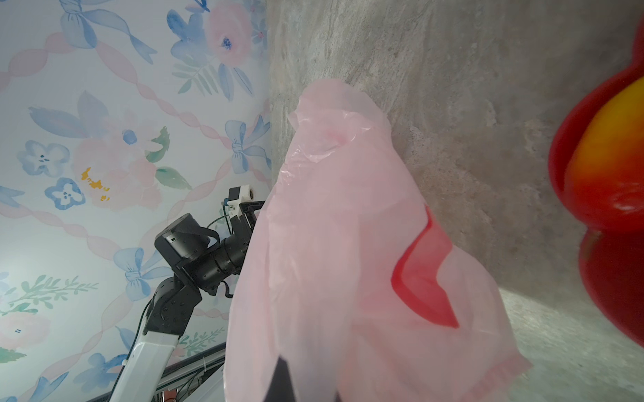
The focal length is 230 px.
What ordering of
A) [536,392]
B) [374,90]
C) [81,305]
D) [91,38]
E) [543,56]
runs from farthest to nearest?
[81,305] > [91,38] > [374,90] > [536,392] > [543,56]

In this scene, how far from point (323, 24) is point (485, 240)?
1.307 feet

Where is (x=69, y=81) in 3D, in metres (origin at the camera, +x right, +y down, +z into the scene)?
(-0.516, -0.229, 0.428)

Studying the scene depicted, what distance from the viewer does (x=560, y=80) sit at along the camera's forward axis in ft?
0.658

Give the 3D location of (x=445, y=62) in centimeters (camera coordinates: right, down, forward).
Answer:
(13.0, -13.9, 26.3)

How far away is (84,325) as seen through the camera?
512mm

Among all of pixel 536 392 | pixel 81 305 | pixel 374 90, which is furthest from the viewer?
pixel 81 305

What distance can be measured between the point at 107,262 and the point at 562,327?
777 mm

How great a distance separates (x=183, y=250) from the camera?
0.352 meters

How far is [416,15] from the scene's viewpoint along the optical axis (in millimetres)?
280

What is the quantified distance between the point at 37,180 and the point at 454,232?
73.7 cm

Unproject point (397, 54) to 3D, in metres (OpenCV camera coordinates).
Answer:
(0.094, -0.175, 0.306)

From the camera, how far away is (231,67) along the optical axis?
0.614m

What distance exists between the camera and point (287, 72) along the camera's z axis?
52.3 centimetres

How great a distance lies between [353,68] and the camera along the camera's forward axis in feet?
1.206

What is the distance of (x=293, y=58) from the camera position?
19.59 inches

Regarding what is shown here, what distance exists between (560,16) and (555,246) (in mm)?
170

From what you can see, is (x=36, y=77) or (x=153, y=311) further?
(x=36, y=77)

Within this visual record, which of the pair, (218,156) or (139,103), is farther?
(218,156)

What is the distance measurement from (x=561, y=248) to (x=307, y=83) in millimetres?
430

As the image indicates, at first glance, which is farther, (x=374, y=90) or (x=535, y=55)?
(x=374, y=90)

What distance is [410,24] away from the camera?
287 mm

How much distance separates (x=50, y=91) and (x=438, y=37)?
26.88 inches
